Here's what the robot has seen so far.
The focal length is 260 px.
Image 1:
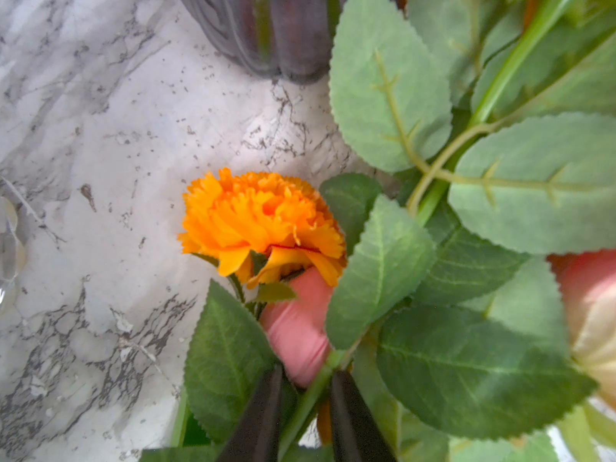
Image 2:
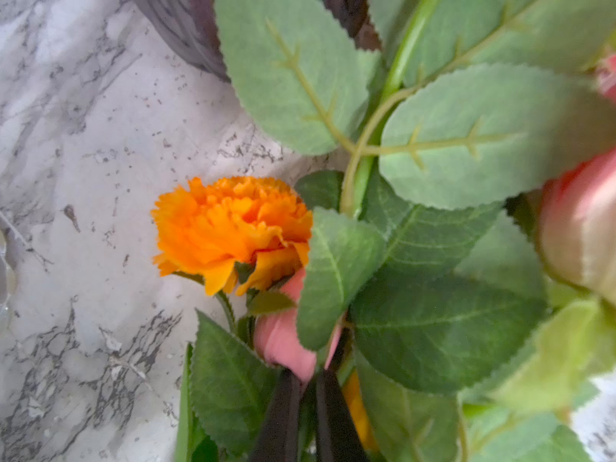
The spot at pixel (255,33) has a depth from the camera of seven centimetres.
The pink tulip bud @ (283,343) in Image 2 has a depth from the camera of eight centimetres.
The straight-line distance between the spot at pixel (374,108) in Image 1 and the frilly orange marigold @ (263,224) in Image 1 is five centimetres.
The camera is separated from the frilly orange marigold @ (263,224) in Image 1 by nine centimetres.
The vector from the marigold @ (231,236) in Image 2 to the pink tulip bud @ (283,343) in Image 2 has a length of four centimetres.
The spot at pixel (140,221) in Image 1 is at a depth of thirteen centimetres.
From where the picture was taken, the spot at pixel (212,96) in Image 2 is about twelve centimetres away.
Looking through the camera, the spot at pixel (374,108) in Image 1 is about eight centimetres away.
